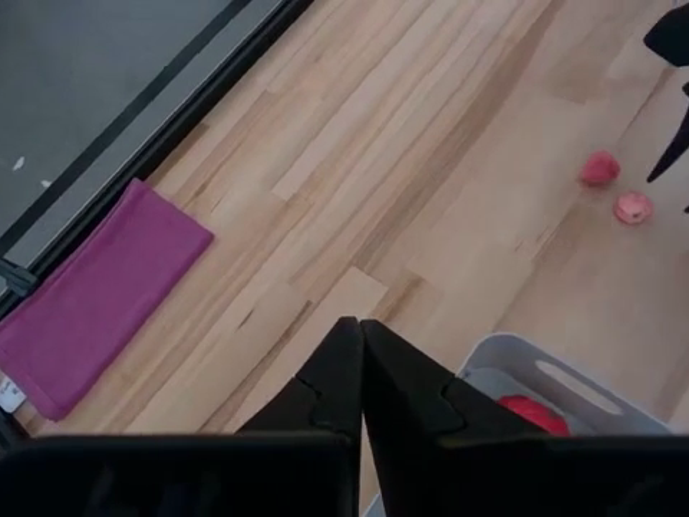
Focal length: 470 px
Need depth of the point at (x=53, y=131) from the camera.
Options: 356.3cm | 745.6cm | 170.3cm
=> 170.3cm
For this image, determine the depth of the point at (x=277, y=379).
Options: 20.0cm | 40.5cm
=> 40.5cm
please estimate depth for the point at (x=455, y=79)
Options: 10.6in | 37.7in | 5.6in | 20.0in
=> 20.0in
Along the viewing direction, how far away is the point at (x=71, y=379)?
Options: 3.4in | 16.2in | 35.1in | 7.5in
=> 16.2in
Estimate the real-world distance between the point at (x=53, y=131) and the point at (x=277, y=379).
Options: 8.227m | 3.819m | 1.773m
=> 1.773m
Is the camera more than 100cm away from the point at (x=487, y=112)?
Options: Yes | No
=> No
